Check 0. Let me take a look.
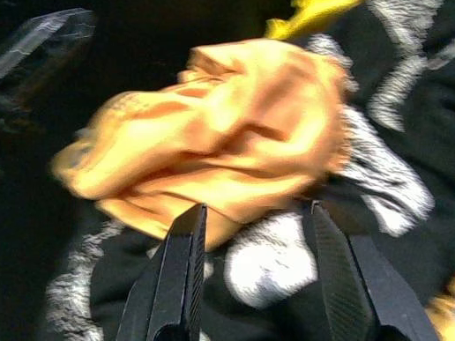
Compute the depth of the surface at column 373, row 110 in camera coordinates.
approx. 185mm
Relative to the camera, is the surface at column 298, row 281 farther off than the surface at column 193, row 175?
no
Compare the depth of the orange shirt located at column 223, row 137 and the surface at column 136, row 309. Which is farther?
the orange shirt located at column 223, row 137
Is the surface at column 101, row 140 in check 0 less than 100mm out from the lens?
no
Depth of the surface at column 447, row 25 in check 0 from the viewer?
approx. 181mm
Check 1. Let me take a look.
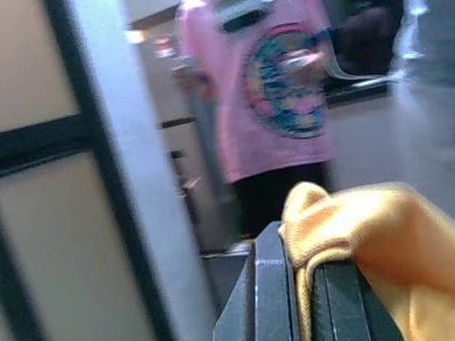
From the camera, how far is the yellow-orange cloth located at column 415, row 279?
approx. 97mm
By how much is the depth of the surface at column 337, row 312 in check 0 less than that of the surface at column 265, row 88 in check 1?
1134mm
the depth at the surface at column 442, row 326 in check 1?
approx. 95mm
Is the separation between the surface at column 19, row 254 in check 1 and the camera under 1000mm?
yes
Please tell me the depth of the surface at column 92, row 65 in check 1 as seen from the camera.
approx. 1064mm
